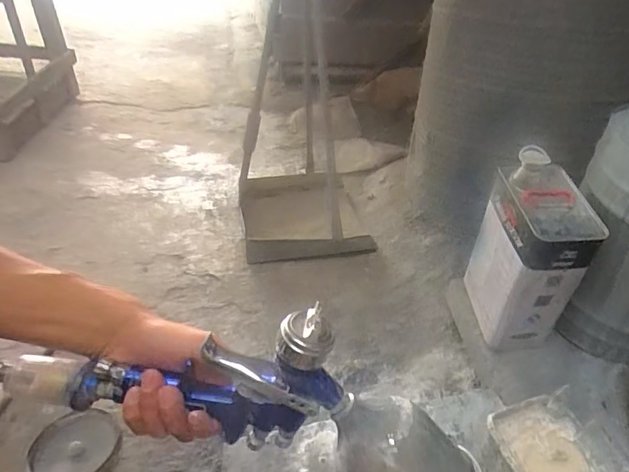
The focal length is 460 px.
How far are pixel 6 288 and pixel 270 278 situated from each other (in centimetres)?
58.7

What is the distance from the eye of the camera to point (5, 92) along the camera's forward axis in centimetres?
132.2

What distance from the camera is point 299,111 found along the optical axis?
154.3 centimetres

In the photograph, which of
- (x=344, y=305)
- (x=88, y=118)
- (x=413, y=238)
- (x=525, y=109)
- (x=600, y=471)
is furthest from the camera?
(x=88, y=118)

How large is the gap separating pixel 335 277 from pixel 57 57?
1.174 meters

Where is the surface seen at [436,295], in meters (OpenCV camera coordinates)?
(0.244, 0.118, 0.888)

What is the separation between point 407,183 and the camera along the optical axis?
3.586 ft

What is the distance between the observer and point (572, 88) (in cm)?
73.4

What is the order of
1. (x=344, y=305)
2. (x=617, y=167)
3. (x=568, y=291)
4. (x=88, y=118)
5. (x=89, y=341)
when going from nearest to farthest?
1. (x=89, y=341)
2. (x=617, y=167)
3. (x=568, y=291)
4. (x=344, y=305)
5. (x=88, y=118)

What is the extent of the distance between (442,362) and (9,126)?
1.176 metres

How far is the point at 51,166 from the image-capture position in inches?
49.29

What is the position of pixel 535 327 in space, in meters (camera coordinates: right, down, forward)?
(0.351, 0.145, 0.687)

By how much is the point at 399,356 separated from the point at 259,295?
290 mm

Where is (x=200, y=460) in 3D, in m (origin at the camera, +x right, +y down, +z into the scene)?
(-0.147, 0.302, 0.660)

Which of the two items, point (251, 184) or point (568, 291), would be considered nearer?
point (568, 291)

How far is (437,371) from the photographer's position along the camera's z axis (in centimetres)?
77.9

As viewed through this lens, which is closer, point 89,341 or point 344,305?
point 89,341

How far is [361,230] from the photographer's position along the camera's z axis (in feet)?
3.447

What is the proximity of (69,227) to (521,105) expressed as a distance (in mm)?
967

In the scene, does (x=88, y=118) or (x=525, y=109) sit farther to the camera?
(x=88, y=118)

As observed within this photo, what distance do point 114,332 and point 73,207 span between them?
84.3cm

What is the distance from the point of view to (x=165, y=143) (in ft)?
4.556

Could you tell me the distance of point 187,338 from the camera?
0.385 meters
